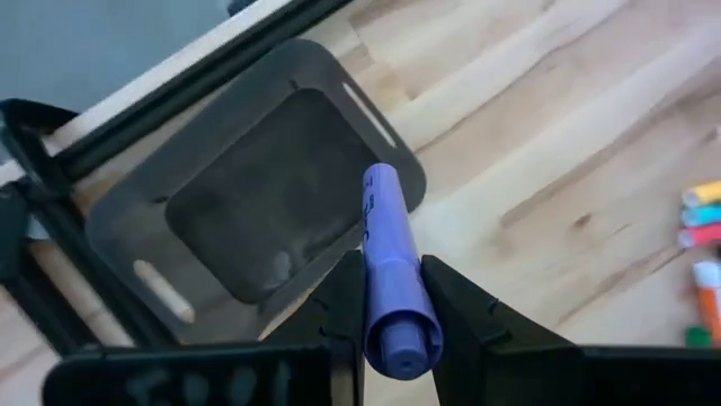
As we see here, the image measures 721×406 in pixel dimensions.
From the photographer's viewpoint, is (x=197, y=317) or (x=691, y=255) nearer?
(x=197, y=317)

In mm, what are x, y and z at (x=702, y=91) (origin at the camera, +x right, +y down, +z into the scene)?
(314, -106, 335)

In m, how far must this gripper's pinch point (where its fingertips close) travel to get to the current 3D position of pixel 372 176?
0.062

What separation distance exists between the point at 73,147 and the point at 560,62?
1.357 feet

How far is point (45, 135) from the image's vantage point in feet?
0.976

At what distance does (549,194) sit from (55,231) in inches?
16.49

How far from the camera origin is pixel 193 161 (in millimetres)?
307

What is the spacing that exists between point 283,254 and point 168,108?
150mm

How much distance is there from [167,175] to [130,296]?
104mm

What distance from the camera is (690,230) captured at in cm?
33.5

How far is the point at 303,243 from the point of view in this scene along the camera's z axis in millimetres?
322

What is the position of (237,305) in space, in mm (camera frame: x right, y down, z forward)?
(-112, 88, 323)

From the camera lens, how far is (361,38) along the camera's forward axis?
1.013ft

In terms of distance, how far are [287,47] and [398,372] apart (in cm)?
21.3

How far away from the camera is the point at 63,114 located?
31.5 cm

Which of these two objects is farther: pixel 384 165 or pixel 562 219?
pixel 562 219

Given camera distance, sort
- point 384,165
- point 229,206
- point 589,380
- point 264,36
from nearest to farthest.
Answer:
point 589,380, point 384,165, point 264,36, point 229,206

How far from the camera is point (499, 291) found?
13.37 inches

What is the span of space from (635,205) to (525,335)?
362mm

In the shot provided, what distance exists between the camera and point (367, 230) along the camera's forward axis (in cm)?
11.9

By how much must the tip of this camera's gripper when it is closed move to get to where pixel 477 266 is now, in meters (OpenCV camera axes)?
(0.094, 0.036, 0.226)

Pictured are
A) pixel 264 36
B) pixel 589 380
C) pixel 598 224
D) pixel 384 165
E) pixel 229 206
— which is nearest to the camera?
pixel 589 380

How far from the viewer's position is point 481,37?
316 mm

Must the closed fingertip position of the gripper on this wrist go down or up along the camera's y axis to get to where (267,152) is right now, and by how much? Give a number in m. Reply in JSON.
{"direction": "up", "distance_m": 0.065}

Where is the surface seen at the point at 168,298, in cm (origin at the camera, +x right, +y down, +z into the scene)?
(-14.1, 6.6, 26.2)

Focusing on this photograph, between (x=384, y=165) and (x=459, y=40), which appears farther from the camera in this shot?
(x=459, y=40)

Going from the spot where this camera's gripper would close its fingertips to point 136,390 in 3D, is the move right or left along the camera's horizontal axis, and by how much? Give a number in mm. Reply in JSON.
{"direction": "left", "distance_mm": 33}
